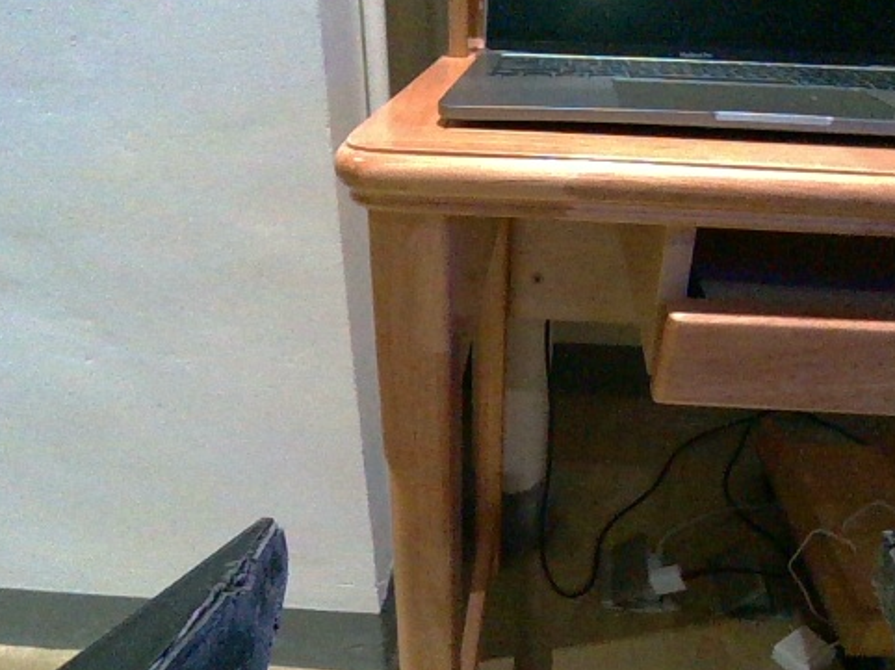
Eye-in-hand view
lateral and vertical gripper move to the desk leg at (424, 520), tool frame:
5.9 cm to the left, 20.3 cm down
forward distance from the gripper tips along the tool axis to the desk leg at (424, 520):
25.5 cm
